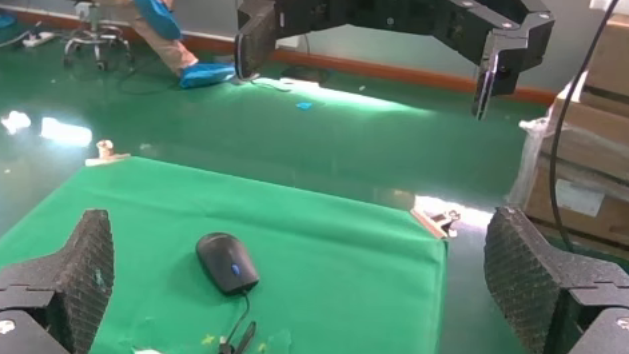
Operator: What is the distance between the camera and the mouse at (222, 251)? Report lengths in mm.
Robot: 735mm.
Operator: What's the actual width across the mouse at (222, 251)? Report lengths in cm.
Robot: 5.5cm.
